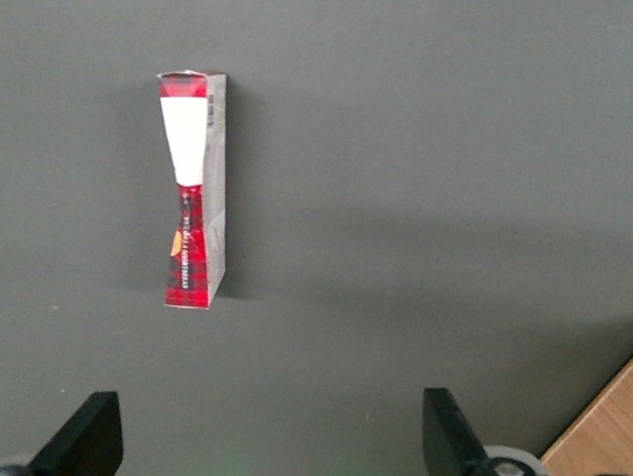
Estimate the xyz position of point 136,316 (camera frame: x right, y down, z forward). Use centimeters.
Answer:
(-20.8, 9.1, 59.4)

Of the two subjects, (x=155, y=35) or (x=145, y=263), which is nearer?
(x=155, y=35)

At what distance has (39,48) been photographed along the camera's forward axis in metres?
0.51

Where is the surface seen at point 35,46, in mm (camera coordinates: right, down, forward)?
(-282, -192, 506)

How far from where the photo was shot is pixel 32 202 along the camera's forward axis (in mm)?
555

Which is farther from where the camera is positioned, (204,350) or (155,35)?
(204,350)

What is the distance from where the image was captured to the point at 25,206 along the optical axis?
556mm

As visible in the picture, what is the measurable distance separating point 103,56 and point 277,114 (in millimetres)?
183

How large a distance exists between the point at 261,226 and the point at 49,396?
0.35m

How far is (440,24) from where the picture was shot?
0.49 meters

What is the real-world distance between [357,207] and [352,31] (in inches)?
6.89

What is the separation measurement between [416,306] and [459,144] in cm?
18.2

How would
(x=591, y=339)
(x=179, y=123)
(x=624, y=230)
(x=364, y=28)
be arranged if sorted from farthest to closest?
(x=591, y=339) > (x=624, y=230) > (x=364, y=28) > (x=179, y=123)

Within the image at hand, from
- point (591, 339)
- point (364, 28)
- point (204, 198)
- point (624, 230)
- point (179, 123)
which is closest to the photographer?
point (179, 123)

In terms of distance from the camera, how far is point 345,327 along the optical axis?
0.59 m

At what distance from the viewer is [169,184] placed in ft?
1.79

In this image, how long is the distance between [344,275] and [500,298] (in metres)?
0.17

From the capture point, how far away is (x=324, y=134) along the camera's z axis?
525 mm

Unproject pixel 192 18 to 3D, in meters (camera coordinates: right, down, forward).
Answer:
(-0.121, -0.214, 0.495)

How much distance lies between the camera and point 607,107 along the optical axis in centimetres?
51.0

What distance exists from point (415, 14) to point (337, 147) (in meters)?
0.15

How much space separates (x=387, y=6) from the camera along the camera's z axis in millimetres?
487

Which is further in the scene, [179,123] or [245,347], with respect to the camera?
[245,347]
